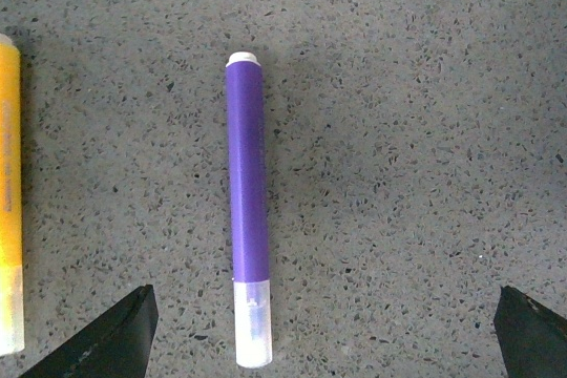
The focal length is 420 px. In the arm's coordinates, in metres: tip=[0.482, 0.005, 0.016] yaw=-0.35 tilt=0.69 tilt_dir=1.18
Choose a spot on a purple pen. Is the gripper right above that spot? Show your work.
Purple pen: at (249, 256)
Spot straight below the gripper: (294, 294)
Offset right in the picture ≈ -0.019 m
Offset up in the picture ≈ 0.015 m
Picture right, in the arm's axes = (cos(yaw), sin(yaw)) = (cos(-0.35), sin(-0.35)) = (0.939, -0.343)
Picture up, in the arm's axes = (-sin(yaw), cos(yaw)) = (0.343, 0.939)
Move = offset right × picture right + offset up × picture up = -0.019 × (0.939, -0.343) + 0.015 × (0.343, 0.939) = (-0.013, 0.021) m
Goal = tip + move = (0.482, 0.005) + (-0.013, 0.021) = (0.469, 0.026) m
Length of the move = √((-0.013)² + 0.021²) = 0.025 m
Lined up (within 0.02 m)? 0.025 ≥ 0.02, so no
